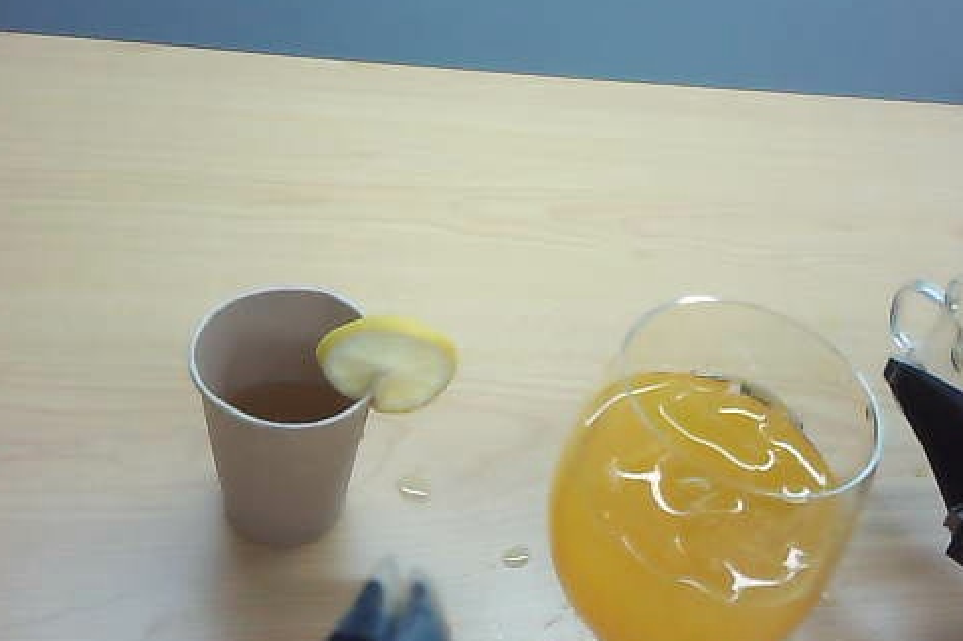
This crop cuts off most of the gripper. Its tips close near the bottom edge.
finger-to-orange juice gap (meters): 0.164
